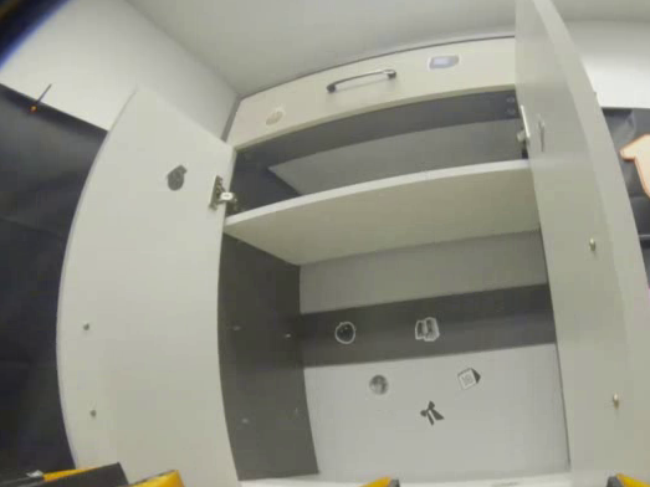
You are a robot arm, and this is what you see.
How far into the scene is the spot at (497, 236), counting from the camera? 657 millimeters
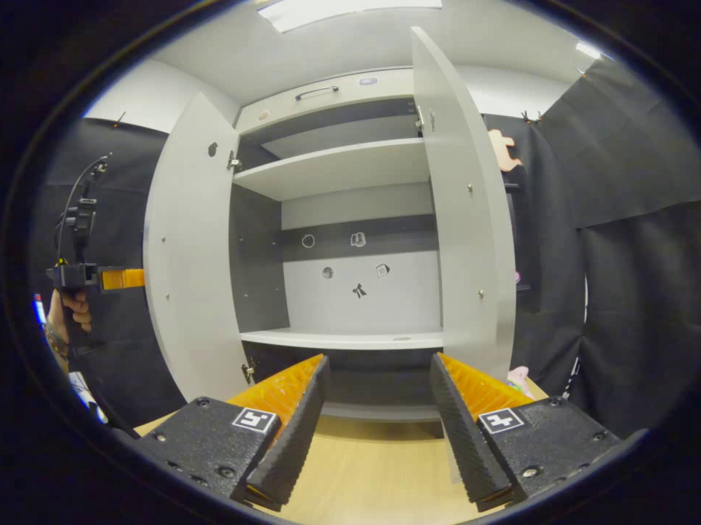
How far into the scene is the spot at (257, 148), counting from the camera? 554 millimeters
